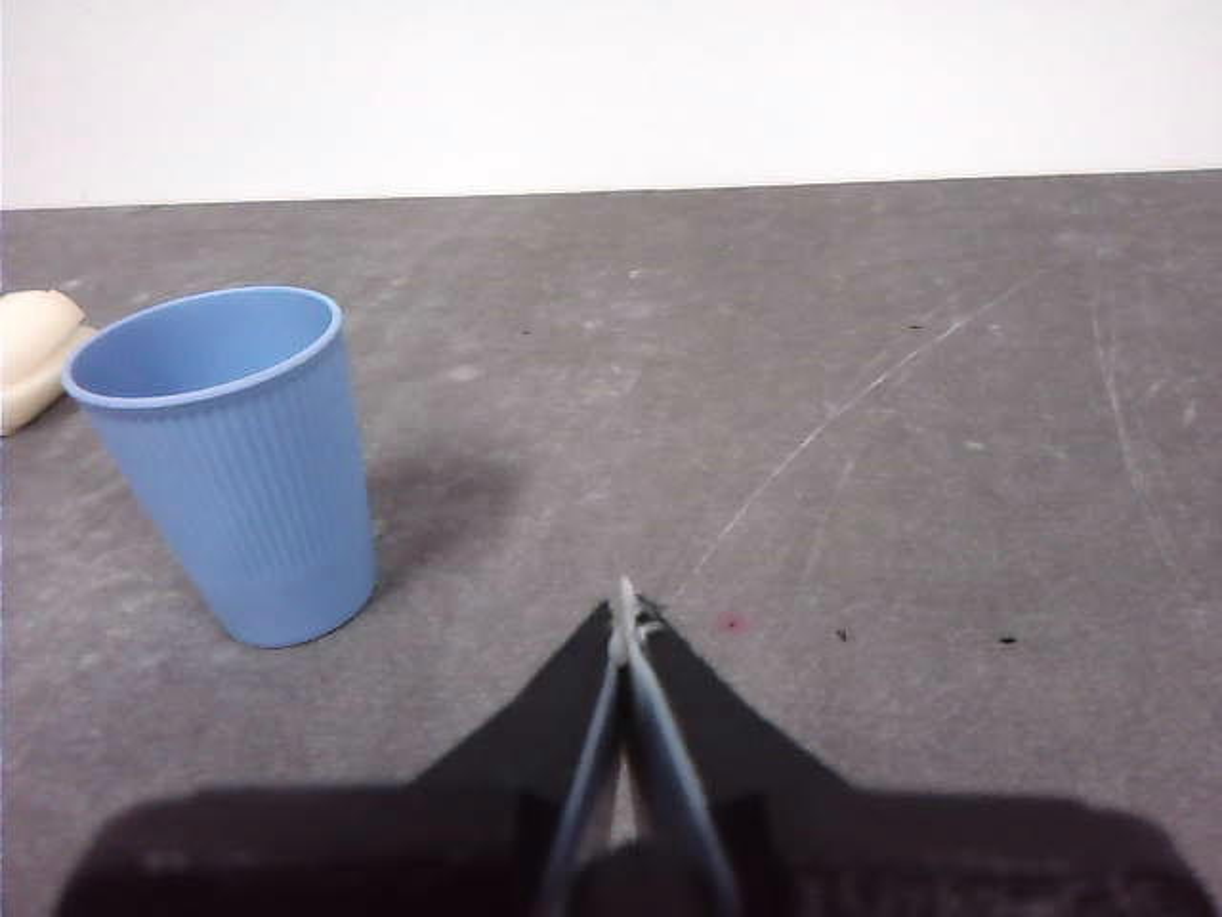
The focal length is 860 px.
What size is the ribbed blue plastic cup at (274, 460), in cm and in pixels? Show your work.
Physical size ≈ 12.4 cm
Edge pixels: (171, 302), (366, 601)
Apparent size = √((366 - 171)² + (601 - 302)²) = 357 px
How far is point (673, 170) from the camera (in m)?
0.710
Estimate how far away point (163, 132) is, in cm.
73.0
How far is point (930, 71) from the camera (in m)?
0.648
